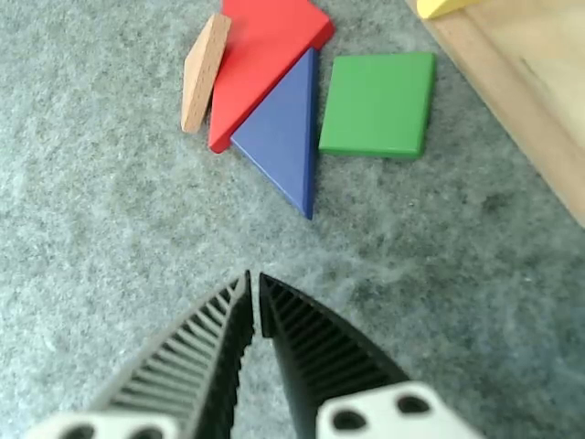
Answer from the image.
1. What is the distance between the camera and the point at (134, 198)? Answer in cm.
roughly 18.4 cm
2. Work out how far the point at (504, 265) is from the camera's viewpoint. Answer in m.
roughly 0.128 m
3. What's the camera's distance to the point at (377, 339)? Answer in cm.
roughly 13.7 cm
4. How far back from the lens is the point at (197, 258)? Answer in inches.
roughly 6.6 in
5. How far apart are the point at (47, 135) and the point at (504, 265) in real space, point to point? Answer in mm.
roughly 216 mm
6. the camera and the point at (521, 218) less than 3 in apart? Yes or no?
no
